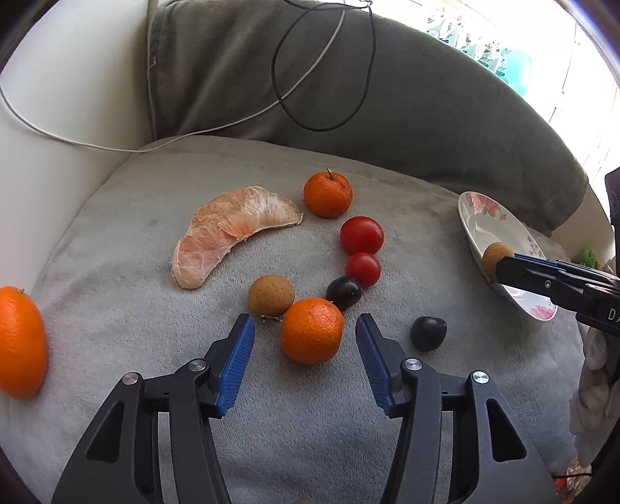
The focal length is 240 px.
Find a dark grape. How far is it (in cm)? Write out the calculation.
Location: (343, 292)
Edge pixels: (331, 282), (356, 302)
Size in the image = √((356 - 331)² + (302 - 282)²) = 32 px
Actual size ≈ 2.0 cm
Depth = focal length · actual size / size in the image = 240 · 2.0 / 32 = 15.0 cm
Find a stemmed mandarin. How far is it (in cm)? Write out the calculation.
Location: (328, 194)
Edge pixels: (305, 183), (350, 206)
Size in the image = √((350 - 305)² + (206 - 183)²) = 51 px
Actual size ≈ 4.1 cm
Depth = focal length · actual size / size in the image = 240 · 4.1 / 51 = 19.3 cm
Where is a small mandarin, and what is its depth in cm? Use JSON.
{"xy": [312, 330], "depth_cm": 10.6}
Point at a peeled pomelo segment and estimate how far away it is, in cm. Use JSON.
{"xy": [229, 233], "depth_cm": 15.1}
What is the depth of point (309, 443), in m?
0.09
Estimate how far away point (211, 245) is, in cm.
14.6
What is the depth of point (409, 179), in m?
0.27
